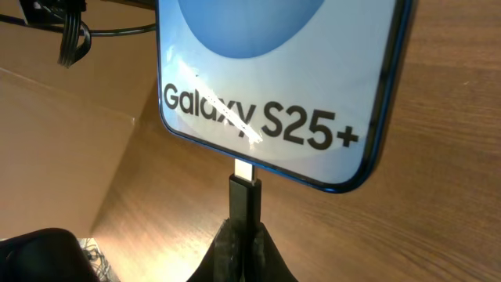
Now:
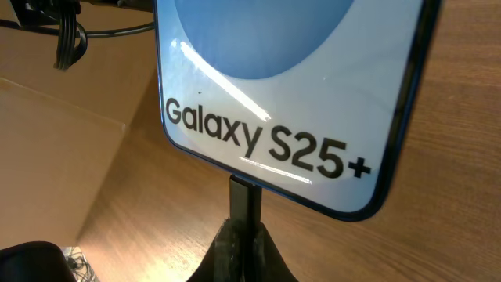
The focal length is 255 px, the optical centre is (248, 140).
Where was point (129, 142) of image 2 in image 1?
[139, 136]
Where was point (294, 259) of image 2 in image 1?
[304, 249]
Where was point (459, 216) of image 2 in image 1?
[474, 204]
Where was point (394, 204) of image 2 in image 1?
[406, 192]
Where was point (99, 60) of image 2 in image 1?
[107, 55]
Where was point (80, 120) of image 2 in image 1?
[91, 115]
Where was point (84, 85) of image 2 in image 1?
[94, 80]
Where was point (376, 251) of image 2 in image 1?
[388, 240]
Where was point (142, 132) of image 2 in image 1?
[152, 126]
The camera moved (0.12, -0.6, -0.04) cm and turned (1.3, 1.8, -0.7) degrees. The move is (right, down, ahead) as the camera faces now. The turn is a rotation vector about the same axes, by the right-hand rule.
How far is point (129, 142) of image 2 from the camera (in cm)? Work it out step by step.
In image 1: (139, 136)
Lens distortion: small
Corrected for the turn = (139, 136) rotated by (-1.3, -1.8, 0.7) degrees = (129, 140)
Parallax in y = 140 - 142 = -2 px, too small to triangulate
Depth by eye ≈ 77.8 cm
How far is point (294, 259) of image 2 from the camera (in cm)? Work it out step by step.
In image 1: (304, 249)
Lens distortion: small
Corrected for the turn = (304, 249) rotated by (-1.3, -1.8, 0.7) degrees = (295, 256)
Parallax in y = 256 - 259 = -3 px, too small to triangulate
Depth by eye ≈ 39.8 cm
